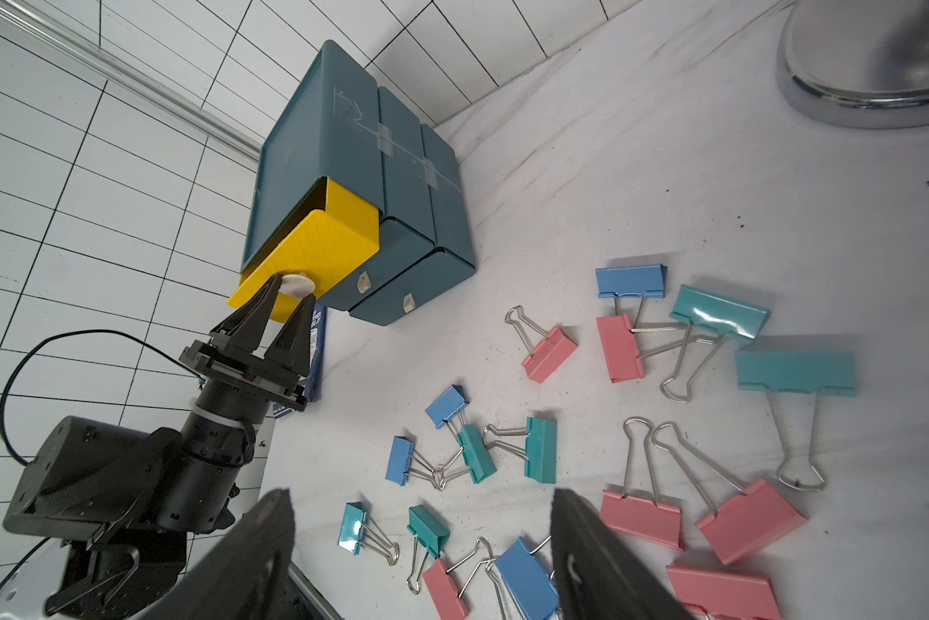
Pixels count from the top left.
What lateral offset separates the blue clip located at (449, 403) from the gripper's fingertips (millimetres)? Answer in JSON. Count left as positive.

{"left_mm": -30}

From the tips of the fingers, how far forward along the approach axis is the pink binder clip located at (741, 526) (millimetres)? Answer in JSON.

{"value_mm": 76}

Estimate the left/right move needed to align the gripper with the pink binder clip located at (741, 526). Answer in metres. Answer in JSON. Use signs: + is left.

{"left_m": -0.199}

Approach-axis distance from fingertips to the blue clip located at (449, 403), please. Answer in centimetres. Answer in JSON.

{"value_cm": 25.4}

